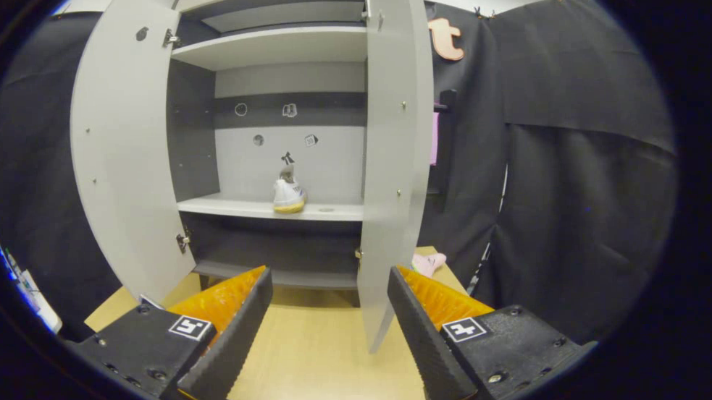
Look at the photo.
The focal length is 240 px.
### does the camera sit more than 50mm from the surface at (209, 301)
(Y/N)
Y

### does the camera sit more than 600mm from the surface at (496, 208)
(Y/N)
Y

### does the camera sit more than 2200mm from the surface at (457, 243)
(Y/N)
N

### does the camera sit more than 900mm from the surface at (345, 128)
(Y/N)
N

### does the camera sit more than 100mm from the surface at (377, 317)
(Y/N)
Y

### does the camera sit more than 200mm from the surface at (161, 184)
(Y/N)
Y

